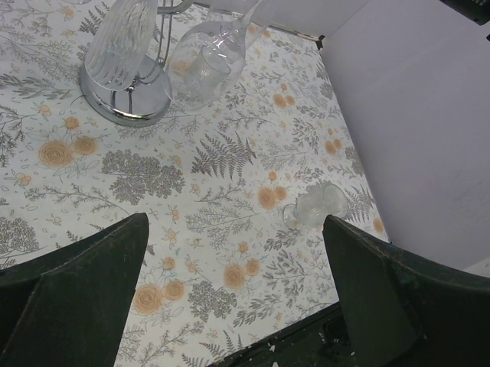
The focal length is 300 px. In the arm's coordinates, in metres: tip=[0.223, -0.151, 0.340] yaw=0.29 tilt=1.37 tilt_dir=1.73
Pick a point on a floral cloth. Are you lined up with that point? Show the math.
Floral cloth: at (228, 277)
Where the gripper would land if lowered straight down: (100, 288)
Offset right in the picture: about 0.193 m
Offset up in the picture: about 0.034 m
Picture right, in the arm's axes = (cos(yaw), sin(yaw)) = (cos(0.29), sin(0.29)) = (0.958, 0.286)
Picture up, in the arm's axes = (-sin(yaw), cos(yaw)) = (-0.286, 0.958)
Move = offset right * picture right + offset up * picture up = 0.193 * (0.958, 0.286) + 0.034 * (-0.286, 0.958) = (0.175, 0.088) m
Goal = tip + move = (0.223, -0.151) + (0.175, 0.088) = (0.398, -0.063) m
Distance to move = sqrt(0.175^2 + 0.088^2) = 0.196 m
Lined up (within 0.02 m)? 0.196 >= 0.02, so no
